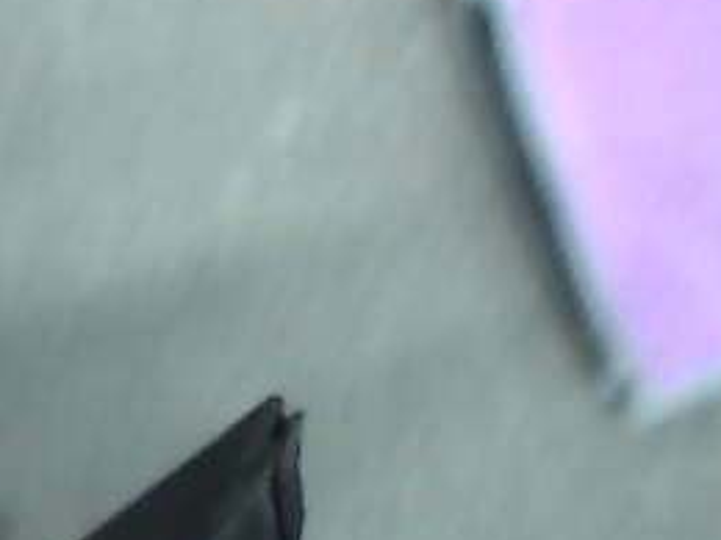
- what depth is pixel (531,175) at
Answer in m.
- around 0.327 meters
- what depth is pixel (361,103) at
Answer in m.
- around 0.328 meters
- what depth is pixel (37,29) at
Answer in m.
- around 0.324 meters
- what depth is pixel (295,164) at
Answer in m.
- around 0.321 meters
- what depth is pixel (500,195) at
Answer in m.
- around 0.325 meters
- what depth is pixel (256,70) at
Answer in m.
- around 0.327 meters
